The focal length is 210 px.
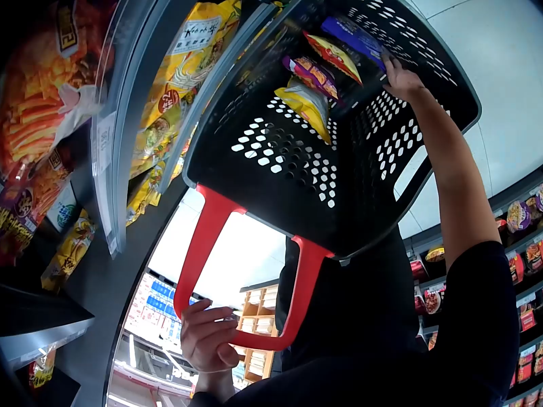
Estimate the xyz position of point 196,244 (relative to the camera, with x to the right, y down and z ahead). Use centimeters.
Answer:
(-12.0, 6.4, 31.4)

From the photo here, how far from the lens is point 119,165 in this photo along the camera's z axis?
0.239m

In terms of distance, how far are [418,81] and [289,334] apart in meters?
0.590

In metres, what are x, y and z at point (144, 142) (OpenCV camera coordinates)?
(-0.249, -0.119, 0.338)

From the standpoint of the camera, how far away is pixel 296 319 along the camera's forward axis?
0.339 meters

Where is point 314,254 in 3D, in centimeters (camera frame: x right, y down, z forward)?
(8.7, 10.4, 40.9)

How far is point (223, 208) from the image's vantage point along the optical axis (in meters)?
0.364

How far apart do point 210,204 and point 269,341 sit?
25.2 cm

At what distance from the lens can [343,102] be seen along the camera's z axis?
0.687 meters

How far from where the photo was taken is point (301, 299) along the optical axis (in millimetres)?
356

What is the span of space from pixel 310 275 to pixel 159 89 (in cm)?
41.2

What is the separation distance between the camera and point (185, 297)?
0.910 ft

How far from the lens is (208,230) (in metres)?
0.333

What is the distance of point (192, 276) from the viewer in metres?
0.293

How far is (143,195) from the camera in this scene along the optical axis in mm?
561
